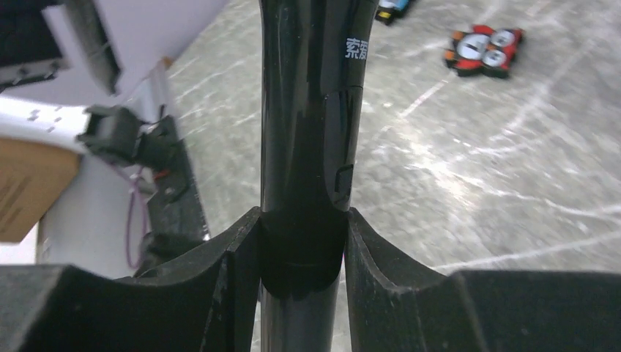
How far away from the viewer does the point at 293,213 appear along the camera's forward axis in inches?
4.51

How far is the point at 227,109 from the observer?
1.881 feet

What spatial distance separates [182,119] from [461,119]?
0.526 m

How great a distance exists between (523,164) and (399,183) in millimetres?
121

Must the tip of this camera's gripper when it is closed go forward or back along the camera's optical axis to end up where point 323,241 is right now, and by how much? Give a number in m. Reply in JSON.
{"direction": "back", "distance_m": 0.029}

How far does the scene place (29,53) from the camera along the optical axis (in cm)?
24.0

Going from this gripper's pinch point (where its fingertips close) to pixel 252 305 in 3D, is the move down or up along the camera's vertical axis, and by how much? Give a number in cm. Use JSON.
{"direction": "down", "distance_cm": 2.8}

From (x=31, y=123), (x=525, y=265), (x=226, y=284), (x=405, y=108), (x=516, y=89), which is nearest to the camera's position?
(x=226, y=284)

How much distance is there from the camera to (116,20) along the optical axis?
65.6 cm

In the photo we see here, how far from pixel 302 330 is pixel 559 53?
0.358 meters

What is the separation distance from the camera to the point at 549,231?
275 millimetres

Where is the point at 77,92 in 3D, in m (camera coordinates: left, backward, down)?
(0.554, -0.731, -0.192)

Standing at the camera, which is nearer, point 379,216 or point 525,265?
point 525,265

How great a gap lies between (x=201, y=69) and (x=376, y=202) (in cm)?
49.5

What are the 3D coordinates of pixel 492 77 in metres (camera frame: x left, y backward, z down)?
(-0.190, -0.340, -0.105)

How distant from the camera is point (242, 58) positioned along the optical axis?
23.44 inches

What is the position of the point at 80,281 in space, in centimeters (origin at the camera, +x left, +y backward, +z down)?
(2.8, -3.7, 1.2)

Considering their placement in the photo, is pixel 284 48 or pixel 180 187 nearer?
pixel 284 48

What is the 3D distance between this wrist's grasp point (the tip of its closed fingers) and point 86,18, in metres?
0.209

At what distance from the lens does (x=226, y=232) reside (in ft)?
0.359

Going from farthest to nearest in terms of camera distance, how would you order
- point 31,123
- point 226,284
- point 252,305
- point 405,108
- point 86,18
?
point 31,123
point 405,108
point 86,18
point 252,305
point 226,284

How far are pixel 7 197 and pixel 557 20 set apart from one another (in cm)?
114.0

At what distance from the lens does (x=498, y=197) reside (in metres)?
0.304

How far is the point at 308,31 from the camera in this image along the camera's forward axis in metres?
0.096

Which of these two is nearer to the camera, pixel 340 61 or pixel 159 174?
pixel 340 61

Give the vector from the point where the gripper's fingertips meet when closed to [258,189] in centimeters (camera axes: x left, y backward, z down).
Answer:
(7.9, -32.4, 0.3)

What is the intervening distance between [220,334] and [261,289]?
0.055 meters
